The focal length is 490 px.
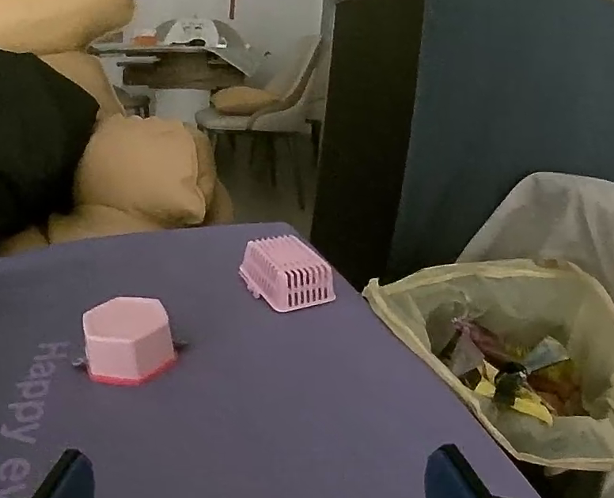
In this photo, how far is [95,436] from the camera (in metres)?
0.24

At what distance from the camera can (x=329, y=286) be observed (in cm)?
41.0

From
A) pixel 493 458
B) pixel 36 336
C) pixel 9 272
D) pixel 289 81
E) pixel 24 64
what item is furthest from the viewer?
pixel 289 81

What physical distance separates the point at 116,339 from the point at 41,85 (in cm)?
62.2

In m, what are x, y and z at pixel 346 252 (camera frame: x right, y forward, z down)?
(0.065, 0.798, 0.005)

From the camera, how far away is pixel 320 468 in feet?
0.79

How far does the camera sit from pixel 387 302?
0.39 meters

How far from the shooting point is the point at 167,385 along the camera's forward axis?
0.975 feet

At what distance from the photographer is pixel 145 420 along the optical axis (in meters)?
0.26

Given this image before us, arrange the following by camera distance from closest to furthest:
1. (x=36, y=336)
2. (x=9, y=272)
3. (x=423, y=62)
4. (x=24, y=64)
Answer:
(x=36, y=336) < (x=9, y=272) < (x=423, y=62) < (x=24, y=64)

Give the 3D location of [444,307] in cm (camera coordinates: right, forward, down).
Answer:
(14.0, 47.8, 5.6)

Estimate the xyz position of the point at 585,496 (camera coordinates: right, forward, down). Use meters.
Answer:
(0.274, 0.363, 0.219)

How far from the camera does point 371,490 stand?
22.7 cm

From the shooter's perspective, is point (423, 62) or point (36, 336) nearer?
point (36, 336)

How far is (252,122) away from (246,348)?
194.7 centimetres

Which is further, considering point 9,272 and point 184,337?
point 9,272

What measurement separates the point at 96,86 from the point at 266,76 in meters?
1.71

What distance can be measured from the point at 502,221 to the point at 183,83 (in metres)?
2.45

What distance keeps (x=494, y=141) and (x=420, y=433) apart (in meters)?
0.40

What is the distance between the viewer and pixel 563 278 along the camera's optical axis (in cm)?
44.0

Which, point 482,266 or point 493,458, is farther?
point 482,266

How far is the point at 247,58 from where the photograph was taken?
8.083 feet

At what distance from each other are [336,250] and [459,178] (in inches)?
13.29
